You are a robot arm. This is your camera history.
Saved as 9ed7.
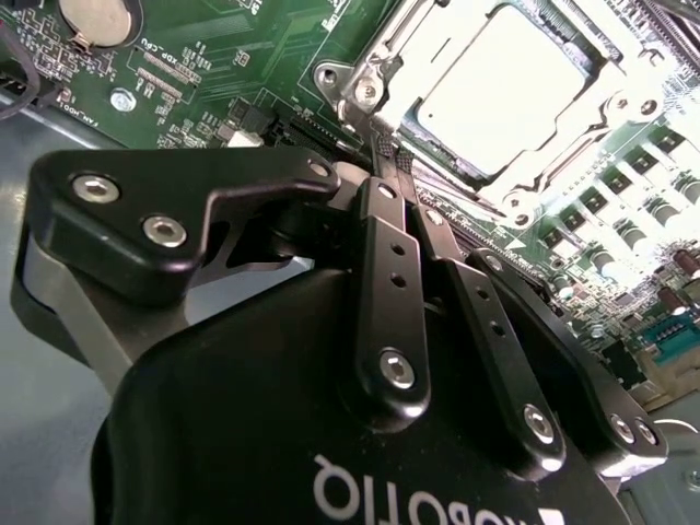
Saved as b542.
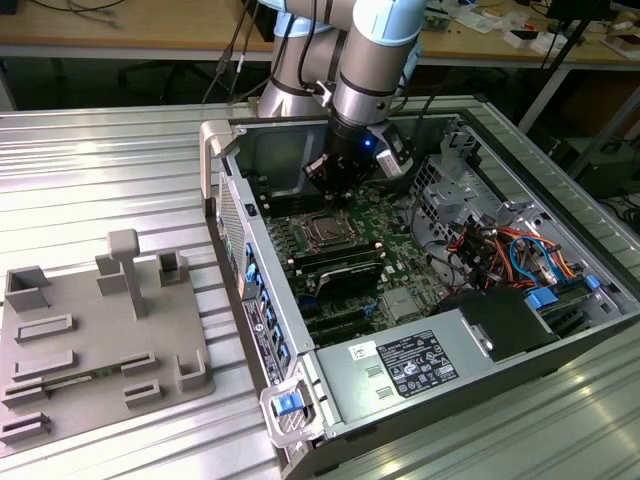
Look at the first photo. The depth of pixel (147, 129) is 15.1 cm.
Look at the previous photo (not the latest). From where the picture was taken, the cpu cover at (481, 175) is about 15.6 cm away.
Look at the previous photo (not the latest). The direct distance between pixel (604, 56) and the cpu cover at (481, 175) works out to 5.1 cm.
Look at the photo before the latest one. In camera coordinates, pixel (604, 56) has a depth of 13.2 cm.
